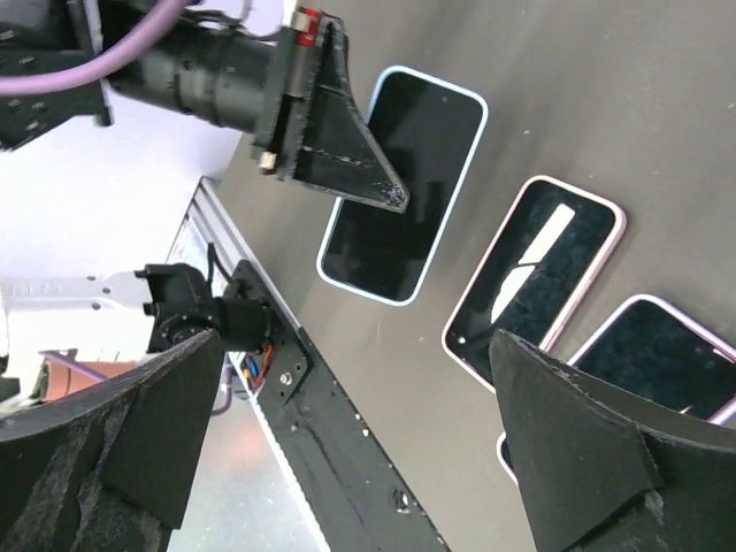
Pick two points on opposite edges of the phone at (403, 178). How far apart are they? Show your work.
Actual span ≈ 15.2 cm
Edges: (360, 295), (440, 79)
Span in pixels = √((440 − 360)² + (295 − 79)²) = 230 px
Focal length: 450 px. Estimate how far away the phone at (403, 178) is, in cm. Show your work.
Depth = focal length × actual span ÷ span in pixels = 450 × 15.2 ÷ 230 = 29.7 cm
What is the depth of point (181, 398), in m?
0.114
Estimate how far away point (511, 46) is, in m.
0.361
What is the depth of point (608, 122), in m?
0.301
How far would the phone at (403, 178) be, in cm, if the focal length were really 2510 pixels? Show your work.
Depth = focal length × actual span ÷ span in pixels = 2510 × 15.2 ÷ 230 = 165.9 cm
